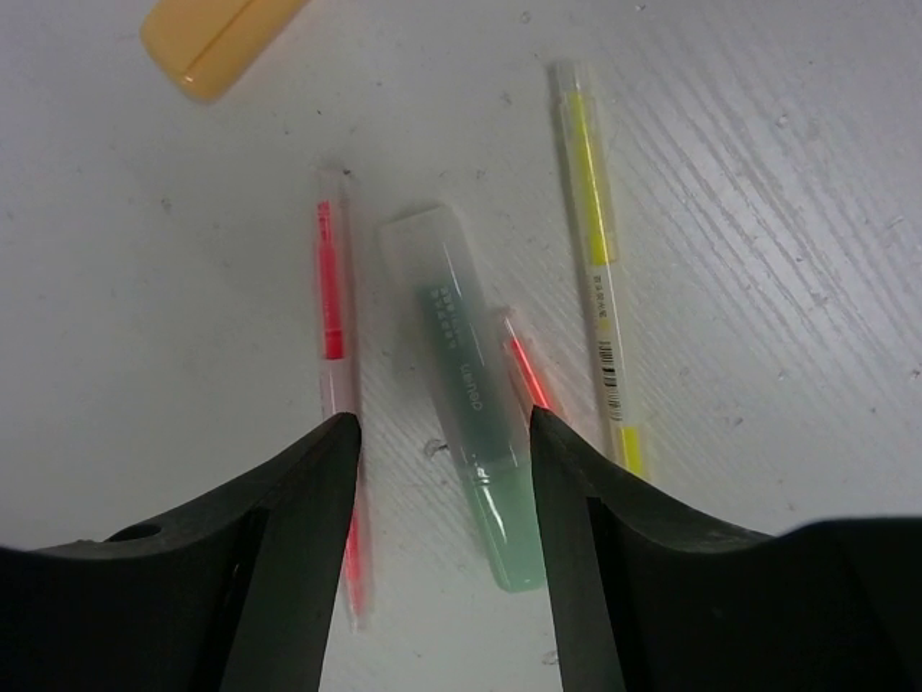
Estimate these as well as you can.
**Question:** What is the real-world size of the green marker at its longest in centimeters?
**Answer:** About 12.3 cm

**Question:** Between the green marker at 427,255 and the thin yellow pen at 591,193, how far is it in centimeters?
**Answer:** About 4.9 cm

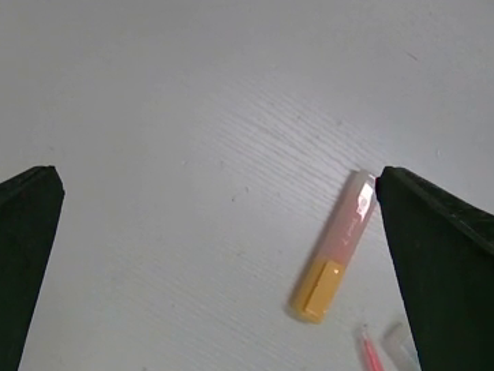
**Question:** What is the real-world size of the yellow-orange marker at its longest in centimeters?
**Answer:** About 11.9 cm

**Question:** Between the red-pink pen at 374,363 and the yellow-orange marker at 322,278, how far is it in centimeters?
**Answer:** About 7.6 cm

